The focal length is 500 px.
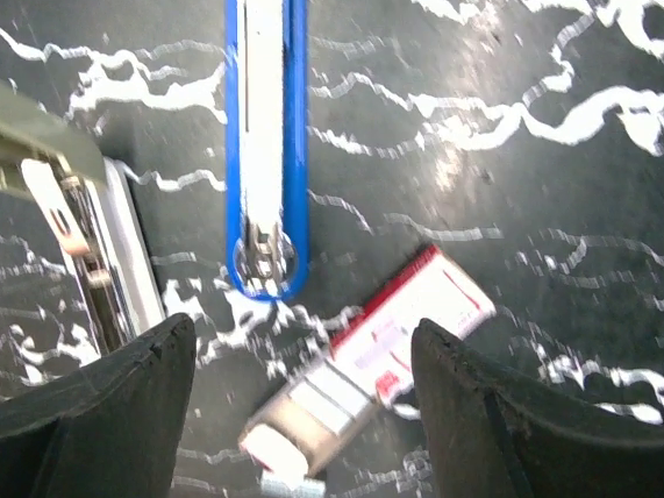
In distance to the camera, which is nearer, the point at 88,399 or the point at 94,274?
the point at 88,399

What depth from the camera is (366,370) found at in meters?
0.223

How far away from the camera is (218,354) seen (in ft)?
0.793

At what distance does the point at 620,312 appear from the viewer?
0.801 ft

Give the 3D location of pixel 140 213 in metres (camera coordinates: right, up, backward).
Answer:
(-0.088, 0.016, -0.227)

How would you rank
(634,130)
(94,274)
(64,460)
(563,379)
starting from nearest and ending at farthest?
(64,460)
(94,274)
(634,130)
(563,379)

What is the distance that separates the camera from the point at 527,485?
0.233 feet

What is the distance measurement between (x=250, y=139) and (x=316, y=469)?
0.168 meters

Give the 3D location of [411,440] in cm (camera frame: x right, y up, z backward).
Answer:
(4.0, -9.7, -25.4)

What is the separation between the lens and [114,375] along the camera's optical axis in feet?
0.306

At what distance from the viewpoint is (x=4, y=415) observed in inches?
2.84

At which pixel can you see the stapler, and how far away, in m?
(264,132), 0.195 m

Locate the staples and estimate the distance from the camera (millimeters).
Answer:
(395,335), 219 millimeters

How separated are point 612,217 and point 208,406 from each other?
212mm

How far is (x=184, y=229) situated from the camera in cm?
22.9

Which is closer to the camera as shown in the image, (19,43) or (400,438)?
(19,43)

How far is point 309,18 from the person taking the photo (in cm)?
21.3

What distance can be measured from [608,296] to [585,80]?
3.91 inches

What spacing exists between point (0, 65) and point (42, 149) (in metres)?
0.084
